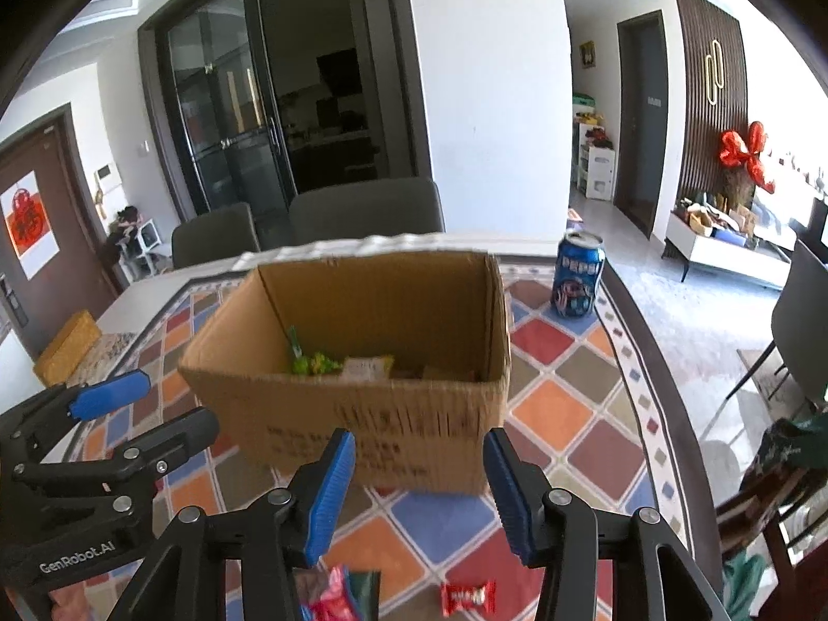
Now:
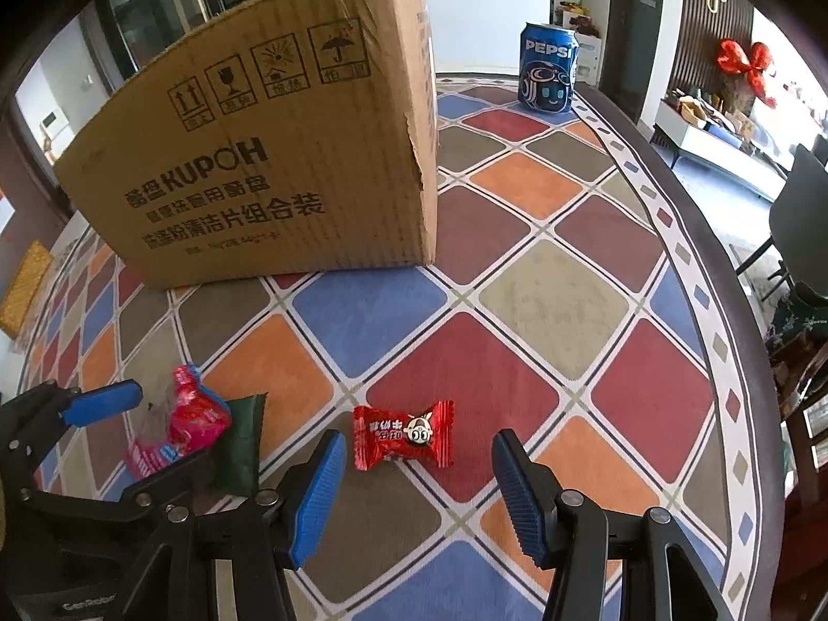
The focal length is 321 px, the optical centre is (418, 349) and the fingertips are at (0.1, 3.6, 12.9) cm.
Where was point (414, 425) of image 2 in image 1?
[476, 594]
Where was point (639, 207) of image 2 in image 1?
[633, 423]
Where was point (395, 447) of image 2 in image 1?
[463, 604]
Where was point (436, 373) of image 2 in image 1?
[487, 563]
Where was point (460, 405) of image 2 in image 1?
[499, 581]
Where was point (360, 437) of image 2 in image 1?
[445, 601]
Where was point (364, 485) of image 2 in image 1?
out of view
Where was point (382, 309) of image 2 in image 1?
[454, 521]
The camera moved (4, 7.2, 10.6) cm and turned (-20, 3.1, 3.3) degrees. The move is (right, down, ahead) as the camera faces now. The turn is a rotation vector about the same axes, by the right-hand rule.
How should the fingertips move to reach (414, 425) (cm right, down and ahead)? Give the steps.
Same point in image 1: (476, 594)
Lens distortion: too large to triangulate
Depth ≈ 12.2 cm
Right of the camera = (x - centre x) * depth / focal length = (414 - 418) * 12.2 / 321 = -0.2 cm
Down from the camera = (y - centre y) * depth / focal length = (425 - 349) * 12.2 / 321 = 2.9 cm
From the fingertips = (right, down, depth) - fingertips = (-0.2, 2.9, 12.2) - (0.1, 3.6, 12.9) = (-0.3, -0.7, -0.7) cm
If I closed now, would that point be between the fingertips? yes
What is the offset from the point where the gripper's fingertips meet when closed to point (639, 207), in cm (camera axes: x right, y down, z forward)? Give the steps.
Same point in image 1: (633, 423)
Lens distortion: too large to triangulate
Depth ≈ 18.4 cm
Right of the camera ≈ 16.8 cm
Down from the camera ≈ -10.8 cm
From the fingertips = (right, down, depth) - fingertips = (16.8, -10.8, 18.4) - (0.1, 3.6, 12.9) = (16.7, -14.4, 5.5) cm
If I closed now, would that point be between the fingertips? no
